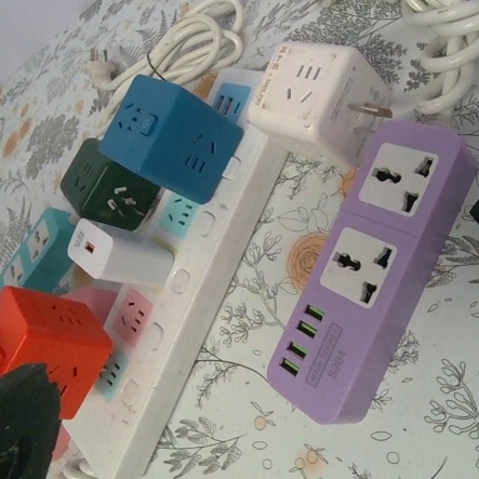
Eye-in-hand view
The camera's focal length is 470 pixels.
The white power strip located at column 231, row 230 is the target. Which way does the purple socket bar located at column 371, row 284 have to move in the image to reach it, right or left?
left

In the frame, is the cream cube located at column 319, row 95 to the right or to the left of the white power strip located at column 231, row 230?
right

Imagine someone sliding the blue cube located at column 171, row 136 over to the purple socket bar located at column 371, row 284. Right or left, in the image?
right

